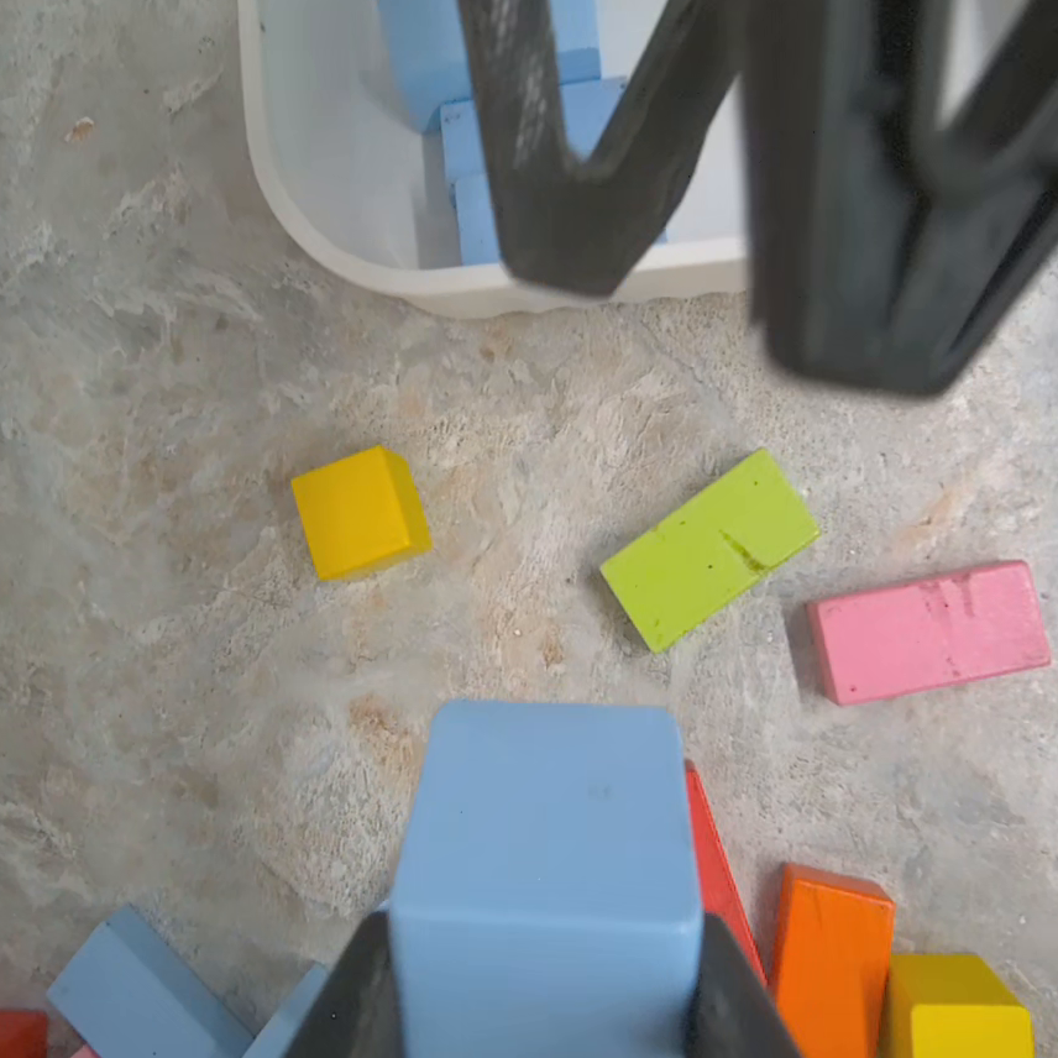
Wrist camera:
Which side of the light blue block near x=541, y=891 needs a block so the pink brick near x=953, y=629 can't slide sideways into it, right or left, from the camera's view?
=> Right.
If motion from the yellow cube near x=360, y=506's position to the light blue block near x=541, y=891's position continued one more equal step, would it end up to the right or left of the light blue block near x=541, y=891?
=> Right.
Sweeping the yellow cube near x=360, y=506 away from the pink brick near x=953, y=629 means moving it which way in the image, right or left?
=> Left.
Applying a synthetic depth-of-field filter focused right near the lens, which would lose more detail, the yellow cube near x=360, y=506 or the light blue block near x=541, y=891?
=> The yellow cube.
